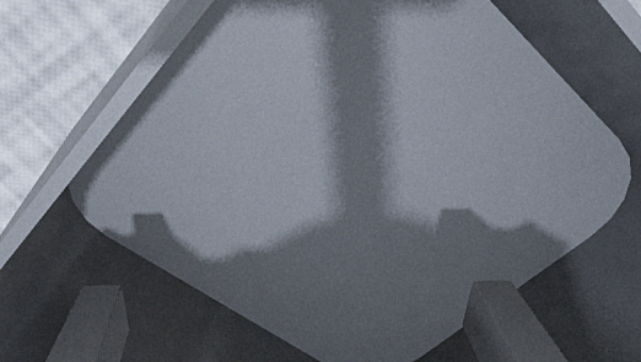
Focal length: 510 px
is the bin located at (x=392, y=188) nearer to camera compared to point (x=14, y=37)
no
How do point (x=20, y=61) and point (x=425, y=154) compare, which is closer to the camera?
Point (x=20, y=61), it seems.
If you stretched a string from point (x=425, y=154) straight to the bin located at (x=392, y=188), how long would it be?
Looks like 0.6 inches.
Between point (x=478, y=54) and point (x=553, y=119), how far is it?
Approximately 1.3 inches.
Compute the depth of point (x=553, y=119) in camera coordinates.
About 6.4 inches.
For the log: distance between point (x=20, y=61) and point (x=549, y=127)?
Around 6.2 inches, point to point.
